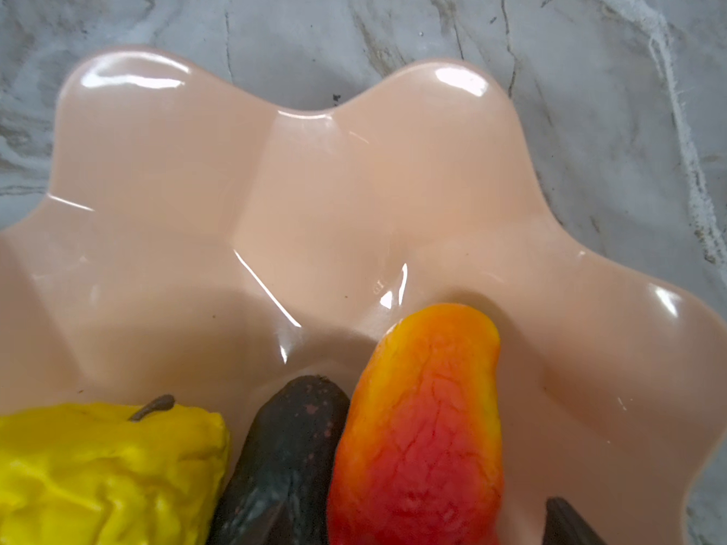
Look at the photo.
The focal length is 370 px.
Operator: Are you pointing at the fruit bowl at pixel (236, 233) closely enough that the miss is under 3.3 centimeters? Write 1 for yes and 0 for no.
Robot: 0
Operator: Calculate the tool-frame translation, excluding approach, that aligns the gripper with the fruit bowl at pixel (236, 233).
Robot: 6.3 centimeters left and 5.1 centimeters up
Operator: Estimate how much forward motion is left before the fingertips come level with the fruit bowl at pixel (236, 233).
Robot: 6.7 centimeters
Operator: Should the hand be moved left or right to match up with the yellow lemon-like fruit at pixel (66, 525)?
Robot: left
